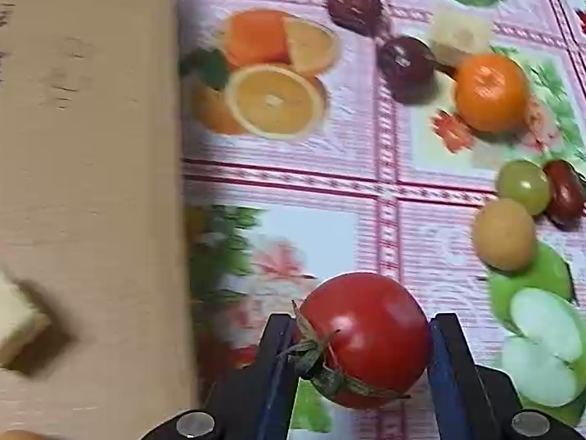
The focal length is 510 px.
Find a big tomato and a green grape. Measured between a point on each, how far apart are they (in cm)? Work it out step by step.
Big tomato: pixel (364, 337), depth ≈ 10.6 cm
Green grape: pixel (525, 184), depth ≈ 20.1 cm
Difference in the image plane ≈ 7.6 cm
Depth difference = 20.1 - 10.6 = 9.5 cm
Straight-line distance = √(difference in the image plane² + depth difference²) = √(7.6² + 9.5²) = 12.2 cm
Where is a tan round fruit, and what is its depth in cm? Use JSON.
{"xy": [503, 233], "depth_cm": 18.5}
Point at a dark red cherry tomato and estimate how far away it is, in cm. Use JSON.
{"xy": [565, 192], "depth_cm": 20.5}
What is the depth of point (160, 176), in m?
0.189
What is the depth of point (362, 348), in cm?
10.6
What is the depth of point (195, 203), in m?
0.191
